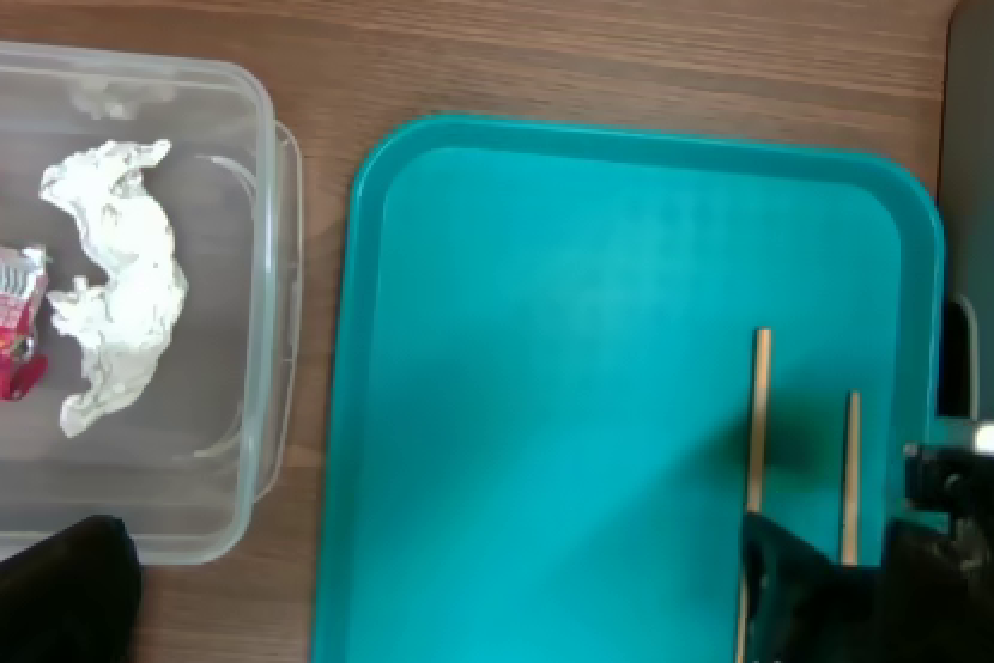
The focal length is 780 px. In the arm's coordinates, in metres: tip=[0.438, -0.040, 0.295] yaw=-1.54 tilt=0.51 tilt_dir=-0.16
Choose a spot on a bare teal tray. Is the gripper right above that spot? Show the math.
Bare teal tray: pixel (580, 257)
Spot straight below the gripper: (446, 378)
Error right in the image ≈ 0.068 m
Error up in the image ≈ 0.062 m
Image right, in the arm's axes = (cos(yaw), sin(yaw)) = (cos(-1.54), sin(-1.54)) = (0.031, -1.000)
Image up, in the arm's axes = (-sin(yaw), cos(yaw)) = (1.000, 0.031)
Move = error right × image right + error up × image up = 0.068 × (0.031, -1.000) + 0.062 × (1.000, 0.031) = (0.064, -0.066) m
Target = tip + move = (0.438, -0.040) + (0.064, -0.066) = (0.502, -0.106) m
Distance to move = √(0.064² + (-0.066)²) = 0.092 m
Lined up (within 0.02 m)? 0.092 ≥ 0.02, so no
